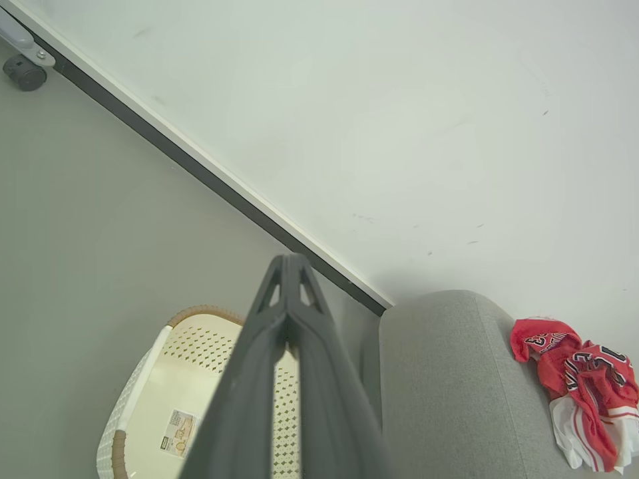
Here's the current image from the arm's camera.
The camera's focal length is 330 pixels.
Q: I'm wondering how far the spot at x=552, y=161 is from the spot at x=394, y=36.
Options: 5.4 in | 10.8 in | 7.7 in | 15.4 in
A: 15.4 in
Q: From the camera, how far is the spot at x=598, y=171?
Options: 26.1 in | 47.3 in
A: 26.1 in
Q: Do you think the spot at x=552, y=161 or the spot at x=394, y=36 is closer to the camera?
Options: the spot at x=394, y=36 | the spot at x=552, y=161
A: the spot at x=394, y=36
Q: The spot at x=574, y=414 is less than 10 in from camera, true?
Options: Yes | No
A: No
